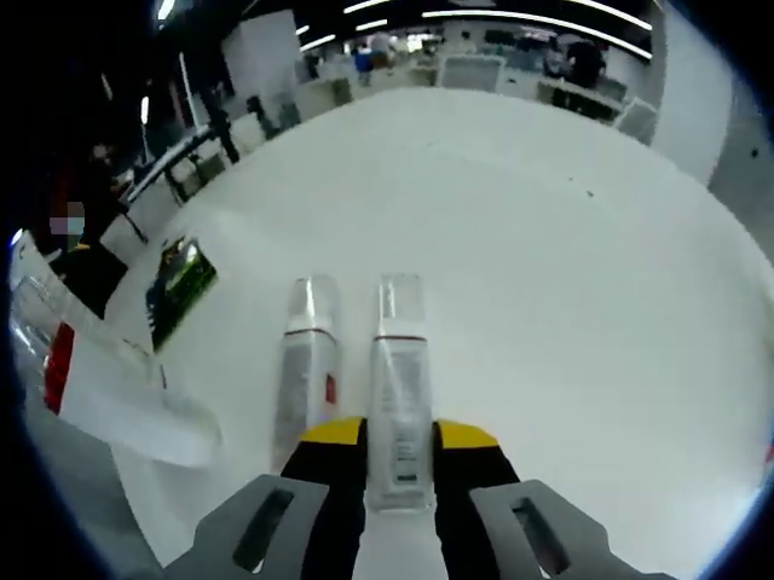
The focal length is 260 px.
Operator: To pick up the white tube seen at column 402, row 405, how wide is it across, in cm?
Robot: 2.5 cm or so.
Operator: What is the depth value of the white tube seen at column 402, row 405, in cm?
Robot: Somewhere near 10.0 cm.
